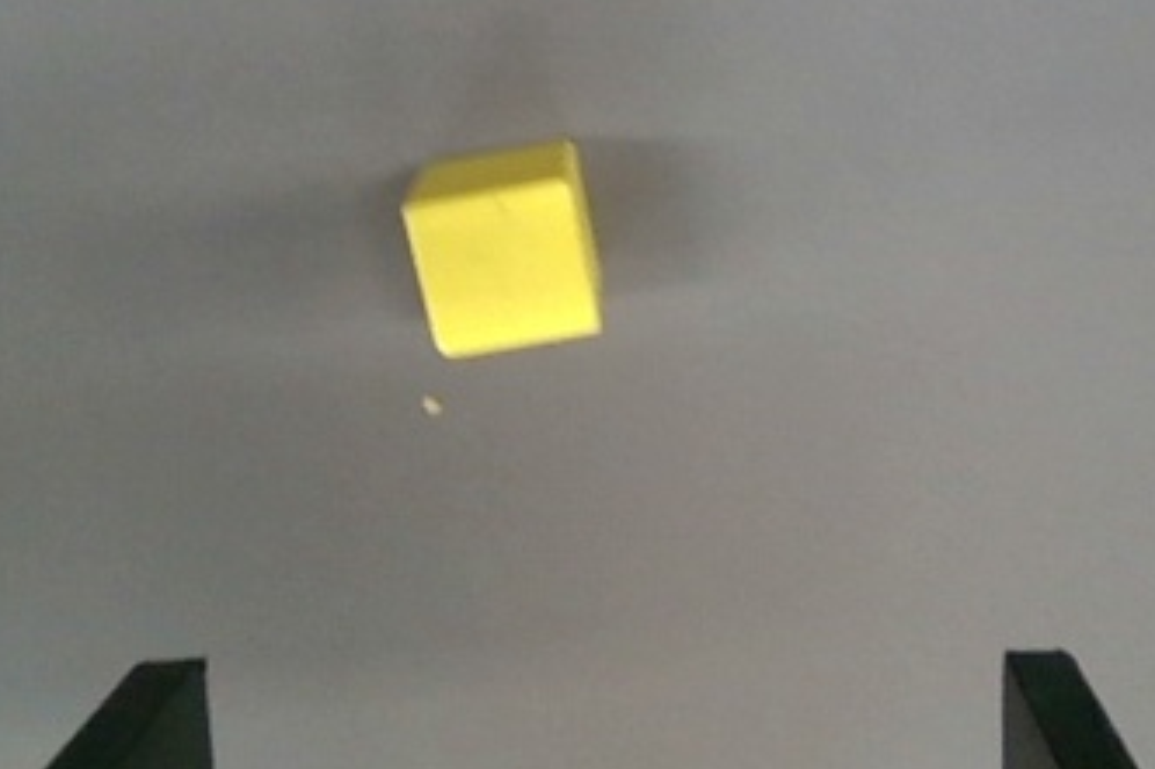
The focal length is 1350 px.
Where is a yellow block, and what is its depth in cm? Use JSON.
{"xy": [506, 248], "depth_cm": 39.6}
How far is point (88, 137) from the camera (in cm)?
43.7
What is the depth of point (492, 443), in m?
0.473
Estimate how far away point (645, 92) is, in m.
0.436
